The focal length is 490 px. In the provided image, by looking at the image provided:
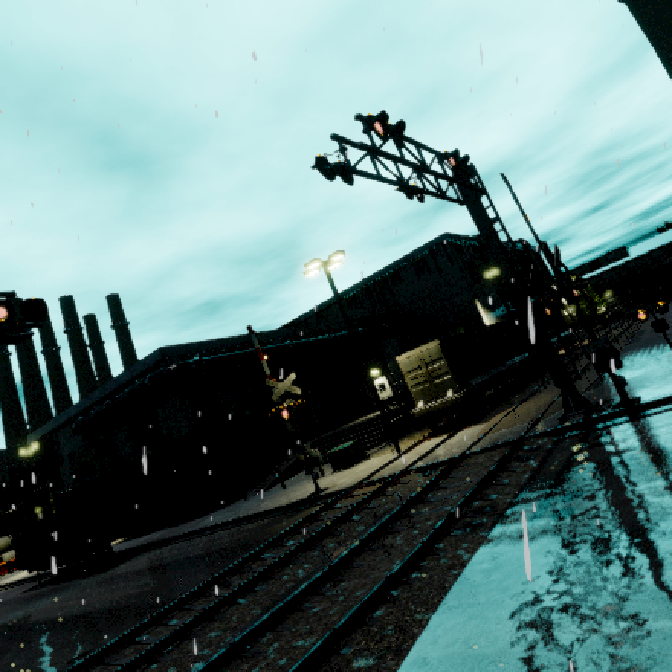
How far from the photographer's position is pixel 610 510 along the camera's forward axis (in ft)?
27.5

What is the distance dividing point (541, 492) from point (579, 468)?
1.27 meters

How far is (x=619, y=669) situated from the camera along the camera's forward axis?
4.91 meters

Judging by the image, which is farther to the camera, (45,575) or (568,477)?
(45,575)

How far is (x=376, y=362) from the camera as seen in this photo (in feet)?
131

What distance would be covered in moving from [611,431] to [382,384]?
2720 centimetres

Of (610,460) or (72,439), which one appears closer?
(610,460)

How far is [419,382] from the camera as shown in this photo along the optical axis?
2447 centimetres

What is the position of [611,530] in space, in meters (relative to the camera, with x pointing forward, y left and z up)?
(7.67, -4.11, -2.83)

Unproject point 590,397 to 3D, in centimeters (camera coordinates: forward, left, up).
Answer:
(1744, -889, -204)

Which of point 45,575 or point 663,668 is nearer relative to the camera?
point 663,668

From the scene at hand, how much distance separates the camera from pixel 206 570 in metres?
16.6

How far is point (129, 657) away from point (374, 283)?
49.2 m

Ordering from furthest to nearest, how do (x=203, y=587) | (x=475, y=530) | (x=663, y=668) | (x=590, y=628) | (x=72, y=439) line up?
(x=72, y=439) → (x=203, y=587) → (x=475, y=530) → (x=590, y=628) → (x=663, y=668)

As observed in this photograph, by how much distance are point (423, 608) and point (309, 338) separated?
37169mm

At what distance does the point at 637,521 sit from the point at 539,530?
162 centimetres

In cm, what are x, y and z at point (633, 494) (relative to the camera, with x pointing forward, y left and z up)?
(865, -503, -260)

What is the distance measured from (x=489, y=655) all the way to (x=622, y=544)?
263 cm

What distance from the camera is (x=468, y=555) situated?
29.4ft

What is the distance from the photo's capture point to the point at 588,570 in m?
6.84

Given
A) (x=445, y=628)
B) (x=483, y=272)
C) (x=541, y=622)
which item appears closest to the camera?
(x=541, y=622)

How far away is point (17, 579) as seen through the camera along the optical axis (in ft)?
131

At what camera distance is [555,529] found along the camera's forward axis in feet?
28.1
